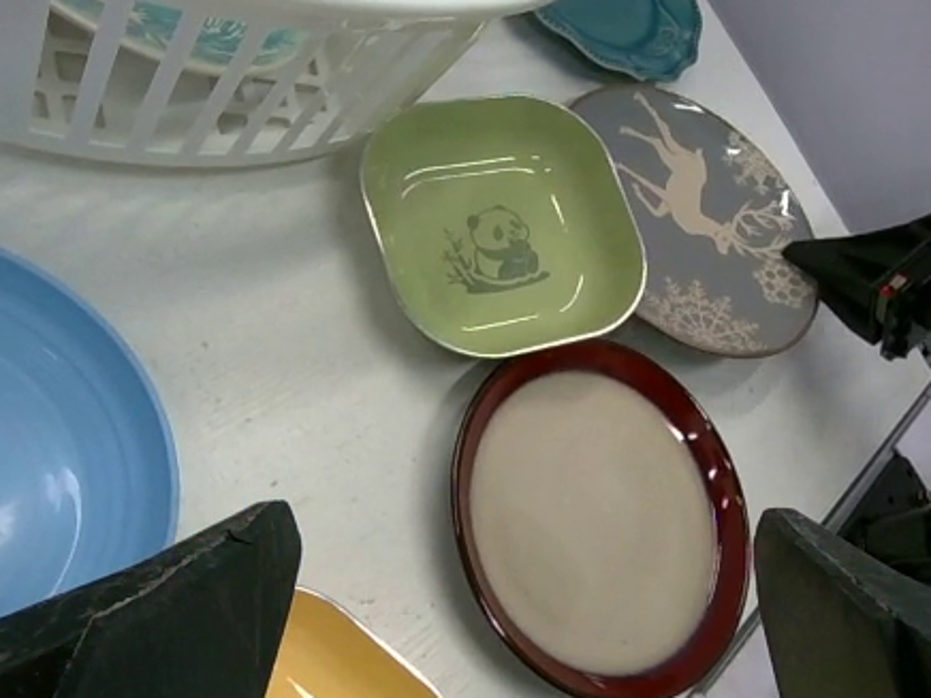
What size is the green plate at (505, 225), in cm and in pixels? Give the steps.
Physical size ≈ 14.7 cm
Edges: (467, 100), (541, 347)
Apparent size = √((541 - 467)² + (347 - 100)²) = 258 px
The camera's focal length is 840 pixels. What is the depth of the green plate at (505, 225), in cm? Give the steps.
Depth = focal length · physical size / apparent size = 840 · 14.7 / 258 = 47.9 cm
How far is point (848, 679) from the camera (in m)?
0.10
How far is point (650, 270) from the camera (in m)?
0.54
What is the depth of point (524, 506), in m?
0.44
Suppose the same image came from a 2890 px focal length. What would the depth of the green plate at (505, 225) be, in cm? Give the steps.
Depth = focal length · physical size / apparent size = 2890 · 14.7 / 258 = 164.7 cm
